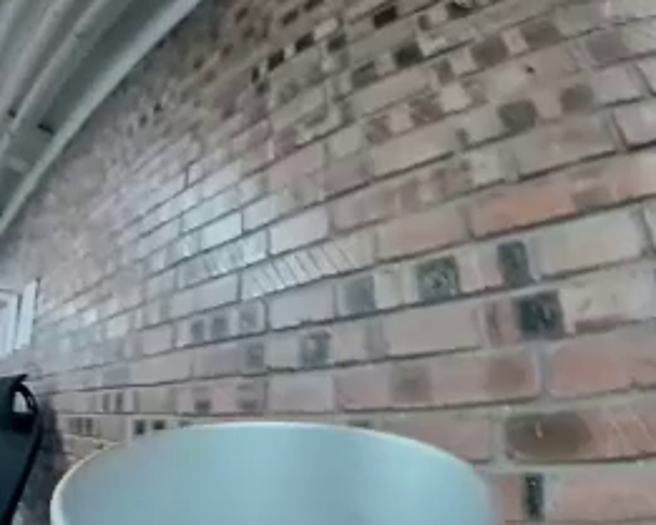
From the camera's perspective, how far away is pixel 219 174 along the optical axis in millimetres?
722

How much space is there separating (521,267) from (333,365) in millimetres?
245

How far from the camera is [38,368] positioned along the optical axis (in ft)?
3.51

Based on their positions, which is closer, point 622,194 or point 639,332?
point 639,332

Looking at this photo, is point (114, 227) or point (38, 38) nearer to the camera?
point (114, 227)

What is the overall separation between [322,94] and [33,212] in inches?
71.30

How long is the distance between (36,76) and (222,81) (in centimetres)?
133.1

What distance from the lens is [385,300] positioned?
1.472 ft

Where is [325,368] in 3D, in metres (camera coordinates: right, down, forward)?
(-0.002, 0.132, 0.466)

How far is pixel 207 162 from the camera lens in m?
0.76

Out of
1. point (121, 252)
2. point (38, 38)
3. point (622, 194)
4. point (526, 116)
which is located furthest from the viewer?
point (38, 38)

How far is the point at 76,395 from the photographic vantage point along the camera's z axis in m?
0.84

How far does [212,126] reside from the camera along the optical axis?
2.606 ft

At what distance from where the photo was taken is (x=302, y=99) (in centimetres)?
65.1

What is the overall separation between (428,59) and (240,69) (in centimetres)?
45.6

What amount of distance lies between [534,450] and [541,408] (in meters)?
0.04

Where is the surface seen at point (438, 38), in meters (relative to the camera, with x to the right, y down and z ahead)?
(0.163, -0.328, 0.528)

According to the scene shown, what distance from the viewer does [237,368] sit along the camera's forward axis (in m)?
0.55

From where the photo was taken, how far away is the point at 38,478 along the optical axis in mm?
888

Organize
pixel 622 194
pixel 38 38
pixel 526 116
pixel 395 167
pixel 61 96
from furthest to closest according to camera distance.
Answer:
pixel 61 96
pixel 38 38
pixel 395 167
pixel 526 116
pixel 622 194

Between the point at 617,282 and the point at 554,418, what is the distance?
0.14 m

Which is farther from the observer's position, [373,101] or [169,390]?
[169,390]

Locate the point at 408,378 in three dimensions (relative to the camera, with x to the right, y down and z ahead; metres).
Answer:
(0.091, 0.125, 0.404)
